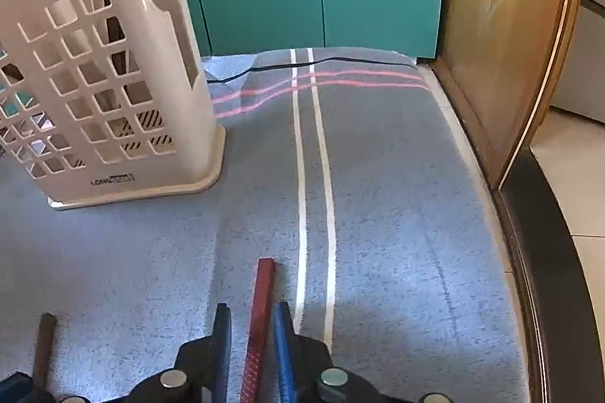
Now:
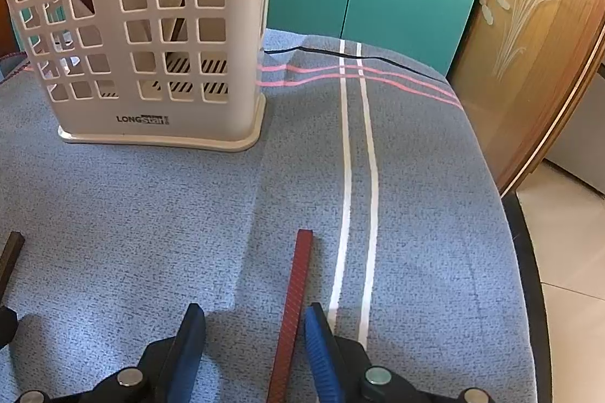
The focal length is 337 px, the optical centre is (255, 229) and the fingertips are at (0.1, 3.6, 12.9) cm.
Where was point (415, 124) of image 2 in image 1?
[369, 122]
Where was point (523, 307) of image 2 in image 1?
[508, 295]
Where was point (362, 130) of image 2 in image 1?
[315, 142]
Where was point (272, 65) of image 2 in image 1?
[228, 94]
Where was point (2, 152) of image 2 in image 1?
[3, 229]
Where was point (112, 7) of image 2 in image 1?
[50, 94]
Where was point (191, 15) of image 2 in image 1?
[115, 85]
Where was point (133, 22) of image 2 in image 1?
[72, 101]
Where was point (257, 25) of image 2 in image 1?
[181, 74]
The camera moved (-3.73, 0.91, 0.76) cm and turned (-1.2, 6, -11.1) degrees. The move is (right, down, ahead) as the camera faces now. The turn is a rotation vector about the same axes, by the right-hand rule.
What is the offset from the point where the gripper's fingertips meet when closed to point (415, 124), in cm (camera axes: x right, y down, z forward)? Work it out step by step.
In image 1: (369, 122)
Lens distortion: too large to triangulate
Estimated depth ≈ 18.6 cm
Right of the camera ≈ 10.0 cm
Down from the camera ≈ -6.5 cm
Offset = (right, down, depth) − fingertips = (10.0, -6.5, 18.6) − (0.1, 3.6, 12.9) = (9.9, -10.1, 5.7) cm
Between the fingers? no
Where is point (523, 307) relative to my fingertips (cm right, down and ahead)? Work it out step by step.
In image 1: (508, 295)
Lens distortion: too large to triangulate
Estimated depth ≈ 11.8 cm
Right of the camera ≈ 12.7 cm
Down from the camera ≈ 3.7 cm
Offset = (right, down, depth) − fingertips = (12.7, 3.7, 11.8) − (0.1, 3.6, 12.9) = (12.6, 0.1, -1.1) cm
Between the fingers? no
